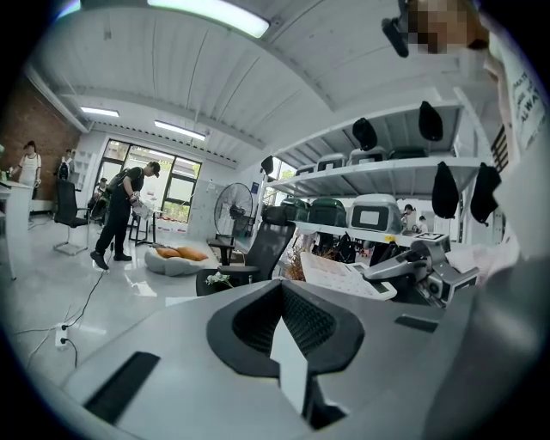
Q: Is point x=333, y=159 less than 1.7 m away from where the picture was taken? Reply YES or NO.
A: YES
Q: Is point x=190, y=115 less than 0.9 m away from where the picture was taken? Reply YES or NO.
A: NO
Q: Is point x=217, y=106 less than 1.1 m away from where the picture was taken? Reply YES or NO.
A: NO
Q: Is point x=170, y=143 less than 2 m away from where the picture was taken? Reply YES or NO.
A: NO
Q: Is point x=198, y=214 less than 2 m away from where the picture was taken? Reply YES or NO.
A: NO
